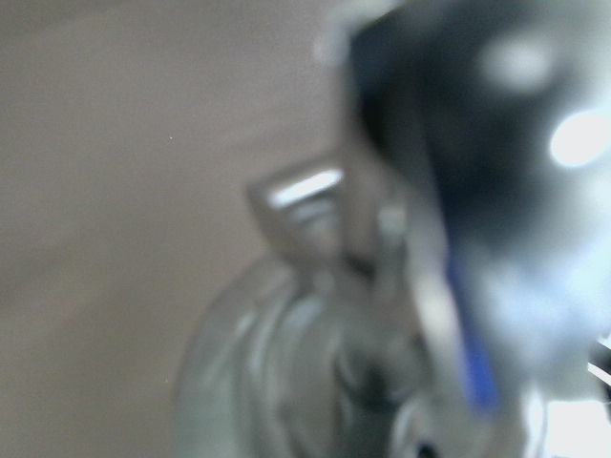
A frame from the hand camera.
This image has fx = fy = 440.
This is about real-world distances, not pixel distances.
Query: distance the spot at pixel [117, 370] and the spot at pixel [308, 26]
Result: about 29.9 cm
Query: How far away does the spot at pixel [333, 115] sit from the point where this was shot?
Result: about 35.1 cm
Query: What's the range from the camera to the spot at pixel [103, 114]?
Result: about 27.4 cm
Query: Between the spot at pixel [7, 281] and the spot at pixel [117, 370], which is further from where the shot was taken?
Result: the spot at pixel [117, 370]
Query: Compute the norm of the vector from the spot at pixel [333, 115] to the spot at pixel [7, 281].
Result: about 25.7 cm
